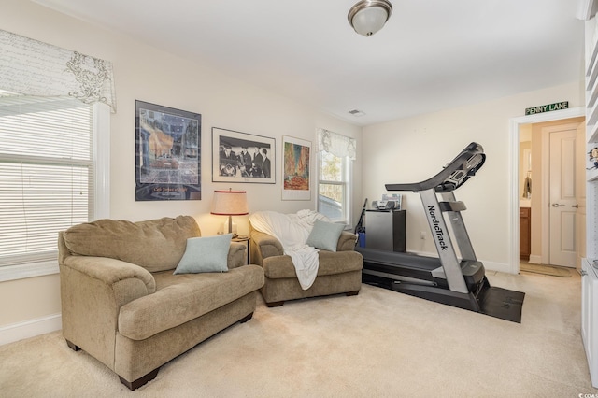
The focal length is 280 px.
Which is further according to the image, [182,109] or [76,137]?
[182,109]

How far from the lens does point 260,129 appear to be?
3.70m

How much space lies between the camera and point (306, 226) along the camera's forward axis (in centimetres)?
352

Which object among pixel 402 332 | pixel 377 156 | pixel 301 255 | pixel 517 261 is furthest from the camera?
pixel 377 156

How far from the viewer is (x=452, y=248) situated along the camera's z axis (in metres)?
2.82

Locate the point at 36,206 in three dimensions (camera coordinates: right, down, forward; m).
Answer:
(-1.98, 0.05, 2.12)

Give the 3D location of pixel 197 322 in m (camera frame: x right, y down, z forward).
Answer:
(-0.68, 0.83, 1.87)

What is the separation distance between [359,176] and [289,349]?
13.2ft

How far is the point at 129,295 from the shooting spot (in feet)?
5.16

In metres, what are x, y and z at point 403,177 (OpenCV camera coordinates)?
(1.84, -0.37, 4.96)

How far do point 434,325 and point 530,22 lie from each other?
2567mm

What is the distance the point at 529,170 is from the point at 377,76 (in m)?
3.82

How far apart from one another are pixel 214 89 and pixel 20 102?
1670 mm

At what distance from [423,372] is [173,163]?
8.91 ft

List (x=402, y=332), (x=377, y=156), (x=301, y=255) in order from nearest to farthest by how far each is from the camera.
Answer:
(x=402, y=332) < (x=301, y=255) < (x=377, y=156)

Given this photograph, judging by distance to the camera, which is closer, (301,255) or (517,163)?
(301,255)

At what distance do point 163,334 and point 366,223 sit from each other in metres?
3.68

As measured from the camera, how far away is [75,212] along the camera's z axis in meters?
2.30

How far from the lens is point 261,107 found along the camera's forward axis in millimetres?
3705

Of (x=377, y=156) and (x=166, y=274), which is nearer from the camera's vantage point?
(x=166, y=274)

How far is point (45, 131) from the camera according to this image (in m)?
2.17

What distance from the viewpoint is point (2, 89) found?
1.94 meters

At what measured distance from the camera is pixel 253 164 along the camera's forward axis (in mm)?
3611
